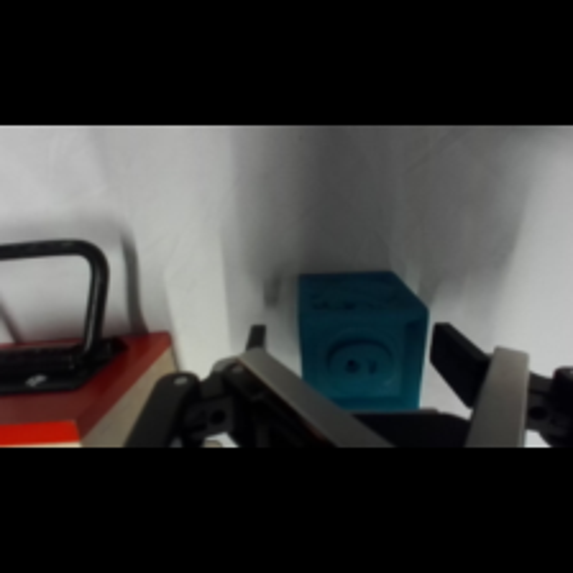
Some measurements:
Question: So how far away from us is the spot at pixel column 321, row 290 in this picture? Reply in plain English.
Answer: I'd estimate 0.153 m.

Question: Camera distance of the spot at pixel column 16, row 372? Reply in plain English.
Answer: It's roughly 0.143 m from the lens.

Question: Find the distance between the spot at pixel column 221, row 205 and the camera. Reply in plain English.
Answer: That's 0.159 m.

